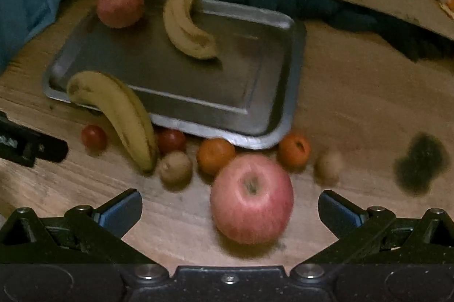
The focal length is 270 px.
[request] If this picture were rotated 180 degrees, would the tomato located at (94, 138) end up to the right or left of the apple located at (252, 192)?
[reply] right
[request] After rotating this photo by 360 degrees, is the apple to the left or right of the tomato located at (94, 138)?
[reply] right
[request] A snug case is made for the apple and another for the tomato located at (94, 138). Which case should the gripper reach for to store the tomato located at (94, 138), the smaller box or the bigger box?
[reply] the smaller box
[request] Held at the same distance in front of a wrist camera, which would block more of the view, the tomato located at (94, 138) or the apple?
[reply] the apple
